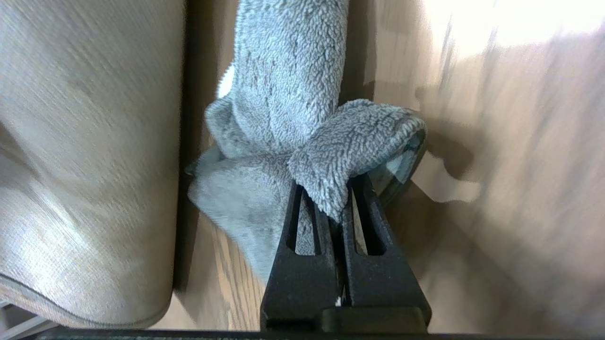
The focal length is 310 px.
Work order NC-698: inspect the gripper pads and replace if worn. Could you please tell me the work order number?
NC-698
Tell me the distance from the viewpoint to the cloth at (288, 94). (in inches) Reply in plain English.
Close to 5.1 in.
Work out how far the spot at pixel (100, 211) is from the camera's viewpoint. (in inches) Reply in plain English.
Looks like 9.4 in.
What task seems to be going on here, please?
The gripper seems to be grasping or moving a grey cloth.
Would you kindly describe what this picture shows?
A black gripper holds a bunched grey cloth over a brown, wood-like surface, with a large rounded beige object on the left.
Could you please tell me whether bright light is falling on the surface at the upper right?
Yes, it is.
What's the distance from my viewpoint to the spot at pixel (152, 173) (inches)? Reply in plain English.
It's about 9.1 in away.
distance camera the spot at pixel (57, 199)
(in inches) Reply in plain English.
About 9.2 in from the camera.
